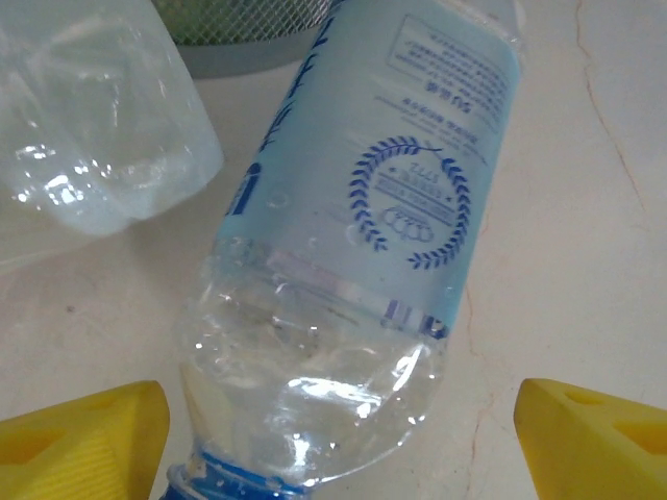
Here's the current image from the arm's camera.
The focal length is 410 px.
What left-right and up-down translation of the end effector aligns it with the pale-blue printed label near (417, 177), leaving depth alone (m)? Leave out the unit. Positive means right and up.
[0.016, 0.048]

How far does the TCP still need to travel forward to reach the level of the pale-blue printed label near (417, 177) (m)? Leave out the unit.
0.014

